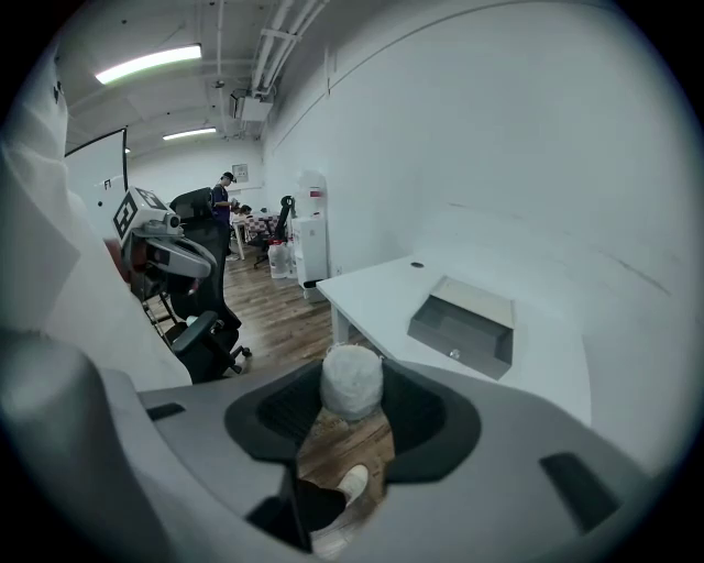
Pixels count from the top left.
Give an estimate of the distance between the box seen at (461, 324) and point (410, 170). Report lengths in centimetres. Number only.
78.8
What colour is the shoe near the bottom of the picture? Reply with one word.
White
Does point (404, 258) sit beyond the 50 cm mark from the camera? Write 1 for yes and 0 for no.
1
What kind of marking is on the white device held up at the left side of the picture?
Black-and-white square marker patterns
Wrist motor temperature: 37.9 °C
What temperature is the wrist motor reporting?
The wrist motor is reporting 37.9 °C.
Between point (496, 354) and point (410, 170), how much farther out is the latter? Report lengths in centimetres. Number only.
46.2
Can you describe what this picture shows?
A fisheye view of a white-walled room with a table holding a box on the right, an office chair on the left and a person standing in the background.
What is the depth value of the box seen at (461, 324)? Report lengths in centimetres. Number only.
39.9
